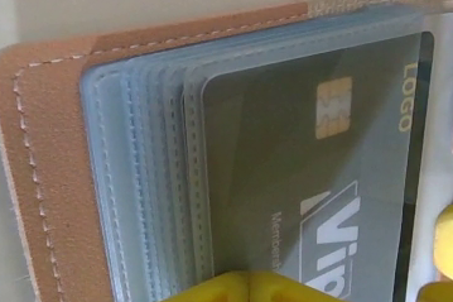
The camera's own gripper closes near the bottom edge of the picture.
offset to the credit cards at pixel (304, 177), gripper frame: Right by 1 centimetre, then up by 2 centimetres, then forward by 1 centimetre
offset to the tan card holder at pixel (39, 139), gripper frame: Left by 3 centimetres, then up by 3 centimetres, then back by 0 centimetres
